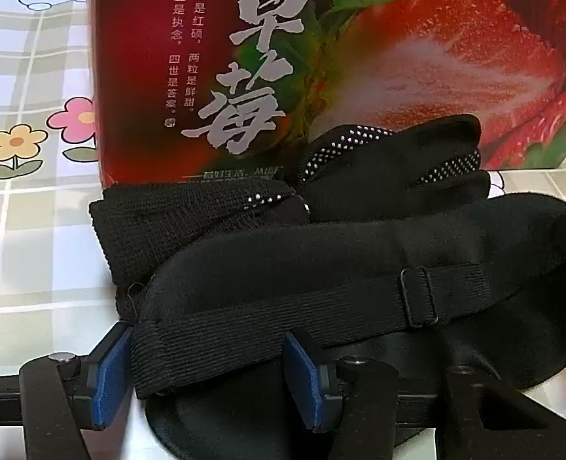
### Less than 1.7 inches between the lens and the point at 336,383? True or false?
False

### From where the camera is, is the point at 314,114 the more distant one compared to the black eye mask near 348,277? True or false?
True

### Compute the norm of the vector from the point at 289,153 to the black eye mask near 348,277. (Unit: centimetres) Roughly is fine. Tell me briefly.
Going straight from the point at 289,153 to the black eye mask near 348,277 covers 7 centimetres.

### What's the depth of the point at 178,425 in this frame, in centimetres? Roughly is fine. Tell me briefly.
The point at 178,425 has a depth from the camera of 14 centimetres.

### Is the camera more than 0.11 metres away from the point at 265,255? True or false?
True

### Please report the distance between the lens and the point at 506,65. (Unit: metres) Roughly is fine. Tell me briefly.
The point at 506,65 is at a depth of 0.22 metres.

